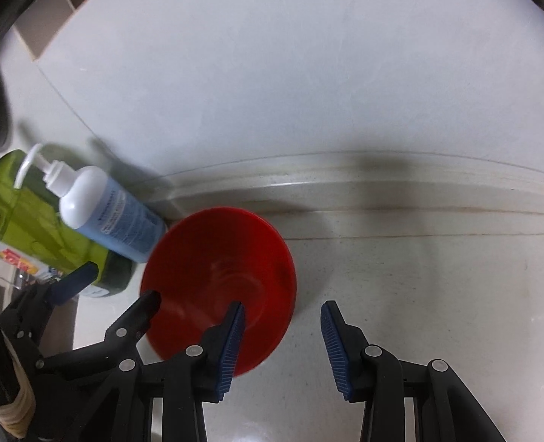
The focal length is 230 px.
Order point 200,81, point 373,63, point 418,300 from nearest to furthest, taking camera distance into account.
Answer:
point 373,63, point 200,81, point 418,300

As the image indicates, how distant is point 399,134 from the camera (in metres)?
0.15

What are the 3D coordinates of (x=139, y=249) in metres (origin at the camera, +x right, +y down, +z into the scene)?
(-0.141, 0.027, 0.218)

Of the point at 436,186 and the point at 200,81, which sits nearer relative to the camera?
the point at 200,81

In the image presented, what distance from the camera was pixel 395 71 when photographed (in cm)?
10.6

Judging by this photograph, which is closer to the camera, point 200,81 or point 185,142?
point 200,81

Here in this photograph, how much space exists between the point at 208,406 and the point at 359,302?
168 millimetres

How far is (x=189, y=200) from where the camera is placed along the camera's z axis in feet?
0.77

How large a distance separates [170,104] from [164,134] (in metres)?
0.03

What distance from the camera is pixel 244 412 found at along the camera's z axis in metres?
0.15

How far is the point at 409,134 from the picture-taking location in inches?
5.79

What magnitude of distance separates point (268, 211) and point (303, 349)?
13.5cm

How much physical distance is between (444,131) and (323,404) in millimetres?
237

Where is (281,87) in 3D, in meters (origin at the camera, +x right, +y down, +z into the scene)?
(0.005, -0.086, 0.132)

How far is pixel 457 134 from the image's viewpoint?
0.430 feet

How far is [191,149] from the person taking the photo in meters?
0.19

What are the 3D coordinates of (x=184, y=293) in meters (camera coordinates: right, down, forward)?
(-0.077, 0.061, 0.186)

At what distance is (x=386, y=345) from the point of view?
15.0 centimetres

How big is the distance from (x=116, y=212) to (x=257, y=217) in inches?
5.22

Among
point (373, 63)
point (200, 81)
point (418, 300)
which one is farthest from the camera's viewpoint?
point (418, 300)

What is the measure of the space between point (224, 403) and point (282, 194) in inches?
7.86

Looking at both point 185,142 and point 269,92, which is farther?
point 185,142

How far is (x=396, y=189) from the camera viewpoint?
185 millimetres
